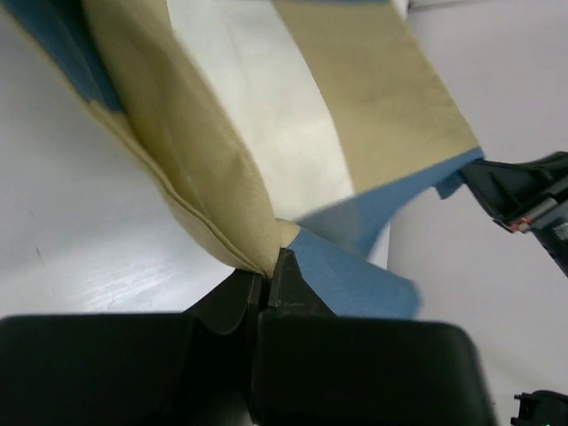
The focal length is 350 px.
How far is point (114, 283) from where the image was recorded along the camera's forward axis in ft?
0.962

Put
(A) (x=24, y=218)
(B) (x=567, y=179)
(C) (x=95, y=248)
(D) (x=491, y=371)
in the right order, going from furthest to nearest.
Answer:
1. (D) (x=491, y=371)
2. (B) (x=567, y=179)
3. (C) (x=95, y=248)
4. (A) (x=24, y=218)

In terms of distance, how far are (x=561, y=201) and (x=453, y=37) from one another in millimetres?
540

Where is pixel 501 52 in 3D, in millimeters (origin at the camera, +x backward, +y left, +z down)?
(-701, -443, -333)

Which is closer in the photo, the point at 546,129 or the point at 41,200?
the point at 41,200

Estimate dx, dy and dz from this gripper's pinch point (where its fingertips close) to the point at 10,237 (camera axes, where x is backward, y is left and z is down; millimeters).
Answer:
(-77, 174, -3)

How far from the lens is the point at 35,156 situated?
229 mm

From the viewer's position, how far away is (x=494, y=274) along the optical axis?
2.647 feet

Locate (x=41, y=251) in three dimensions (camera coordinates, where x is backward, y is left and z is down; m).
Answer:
(-0.243, 0.171, 0.025)

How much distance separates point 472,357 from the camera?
32mm

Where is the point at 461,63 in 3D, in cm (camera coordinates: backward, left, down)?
(-74.8, -38.5, -33.1)

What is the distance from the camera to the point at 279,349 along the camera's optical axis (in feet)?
0.104

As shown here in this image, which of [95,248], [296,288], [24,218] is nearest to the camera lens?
[296,288]

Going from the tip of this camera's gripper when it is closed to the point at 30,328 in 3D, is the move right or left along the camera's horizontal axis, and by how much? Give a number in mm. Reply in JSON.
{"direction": "left", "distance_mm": 18}

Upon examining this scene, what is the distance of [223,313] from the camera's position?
3.08 inches

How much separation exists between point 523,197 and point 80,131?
1.400 ft

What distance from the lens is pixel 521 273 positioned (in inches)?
30.39

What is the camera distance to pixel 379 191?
13.56 inches

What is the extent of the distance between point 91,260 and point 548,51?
83.7 cm

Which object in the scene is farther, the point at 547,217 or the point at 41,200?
the point at 547,217

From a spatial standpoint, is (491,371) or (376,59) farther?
(491,371)

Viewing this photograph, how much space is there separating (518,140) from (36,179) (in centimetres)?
82.7

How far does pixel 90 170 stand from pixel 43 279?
8.5 cm

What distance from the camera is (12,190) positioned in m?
0.223

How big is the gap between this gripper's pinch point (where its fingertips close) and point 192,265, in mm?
230

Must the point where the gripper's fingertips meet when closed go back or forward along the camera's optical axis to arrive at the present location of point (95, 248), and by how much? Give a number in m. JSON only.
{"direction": "forward", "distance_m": 0.125}

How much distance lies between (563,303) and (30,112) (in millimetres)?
952
